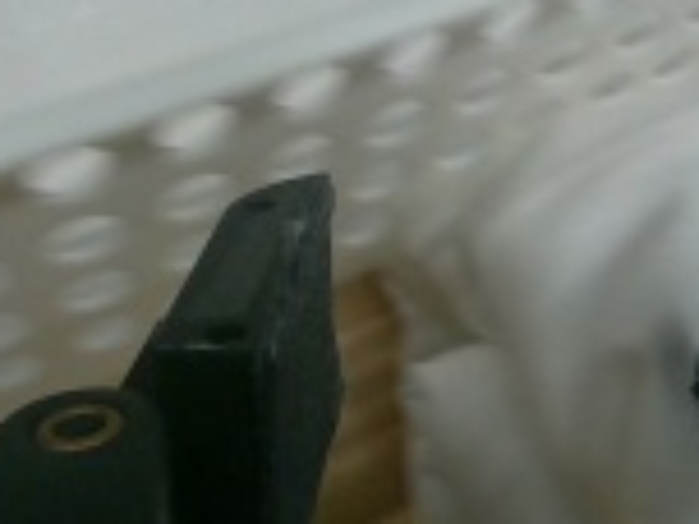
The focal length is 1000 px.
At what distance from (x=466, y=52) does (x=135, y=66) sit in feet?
0.32

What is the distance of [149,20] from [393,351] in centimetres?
8.9

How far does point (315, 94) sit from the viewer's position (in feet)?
0.39

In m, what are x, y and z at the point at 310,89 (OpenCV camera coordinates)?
(-0.004, -0.020, 0.118)

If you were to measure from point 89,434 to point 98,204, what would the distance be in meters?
0.05

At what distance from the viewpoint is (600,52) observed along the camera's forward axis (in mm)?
150

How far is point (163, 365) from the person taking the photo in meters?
0.07

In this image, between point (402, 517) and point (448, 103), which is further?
point (402, 517)

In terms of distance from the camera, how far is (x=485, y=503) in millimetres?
155

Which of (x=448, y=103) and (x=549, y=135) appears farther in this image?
(x=549, y=135)

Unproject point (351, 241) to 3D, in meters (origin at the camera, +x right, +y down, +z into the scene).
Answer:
(0.001, -0.004, 0.169)

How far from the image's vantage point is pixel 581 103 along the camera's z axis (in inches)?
6.49

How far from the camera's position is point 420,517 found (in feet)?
0.54

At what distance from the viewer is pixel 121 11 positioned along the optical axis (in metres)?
0.21

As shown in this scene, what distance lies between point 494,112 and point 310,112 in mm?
39

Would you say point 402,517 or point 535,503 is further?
point 402,517

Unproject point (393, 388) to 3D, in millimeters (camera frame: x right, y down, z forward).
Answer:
(8, 22, 177)

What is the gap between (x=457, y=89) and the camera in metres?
0.14

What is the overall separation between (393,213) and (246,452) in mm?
95

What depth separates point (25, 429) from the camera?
7.3 centimetres

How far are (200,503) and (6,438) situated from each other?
0.01m
